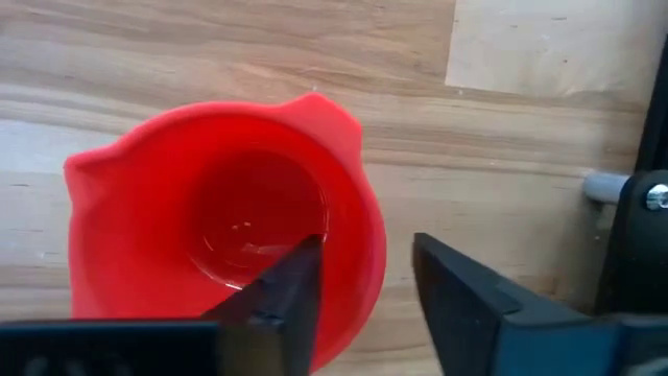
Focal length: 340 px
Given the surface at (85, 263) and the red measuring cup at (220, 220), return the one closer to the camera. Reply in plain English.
It looks like the surface at (85, 263) is nearer.
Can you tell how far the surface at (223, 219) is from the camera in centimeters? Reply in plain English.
12.3 cm or so.
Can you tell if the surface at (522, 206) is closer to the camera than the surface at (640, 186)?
No
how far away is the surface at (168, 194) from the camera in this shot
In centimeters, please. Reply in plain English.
Close to 10.2 cm.
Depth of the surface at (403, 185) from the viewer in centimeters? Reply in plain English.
Roughly 13.6 cm.
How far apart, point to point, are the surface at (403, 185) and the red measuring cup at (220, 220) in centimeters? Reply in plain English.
That's roughly 7.1 cm.
